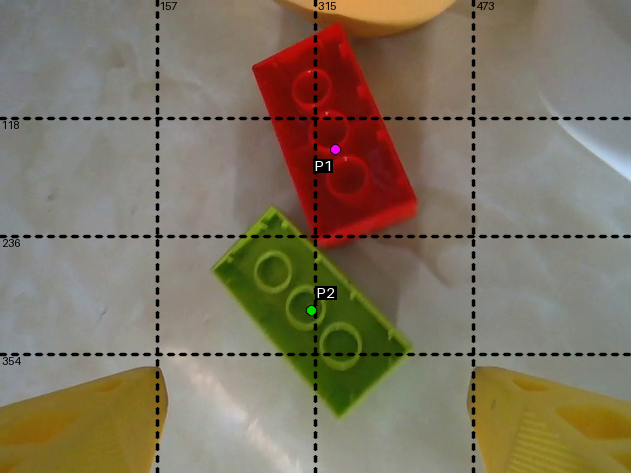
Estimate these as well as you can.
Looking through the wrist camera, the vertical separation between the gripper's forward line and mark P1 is 0.046 meters up.
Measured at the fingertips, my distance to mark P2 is 0.033 meters.
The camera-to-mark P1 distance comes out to 0.118 meters.
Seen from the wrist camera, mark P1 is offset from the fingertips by 0.006 meters to the right.
